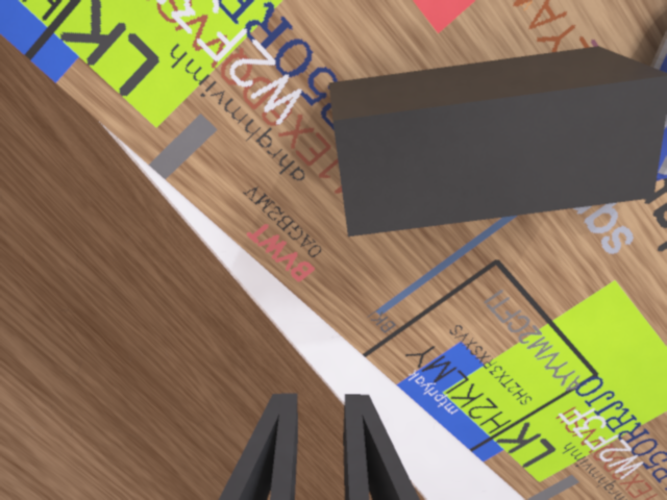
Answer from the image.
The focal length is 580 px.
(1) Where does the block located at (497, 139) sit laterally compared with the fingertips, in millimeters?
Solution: Right by 51 millimeters.
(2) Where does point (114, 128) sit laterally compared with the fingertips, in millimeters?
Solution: Left by 76 millimeters.
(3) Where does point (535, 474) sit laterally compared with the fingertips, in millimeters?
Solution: Right by 110 millimeters.
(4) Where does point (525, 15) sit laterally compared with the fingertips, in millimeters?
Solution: Right by 69 millimeters.
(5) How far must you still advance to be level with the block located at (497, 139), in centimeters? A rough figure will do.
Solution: 8 centimeters.
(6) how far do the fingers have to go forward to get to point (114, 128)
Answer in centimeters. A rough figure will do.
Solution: 13 centimeters.
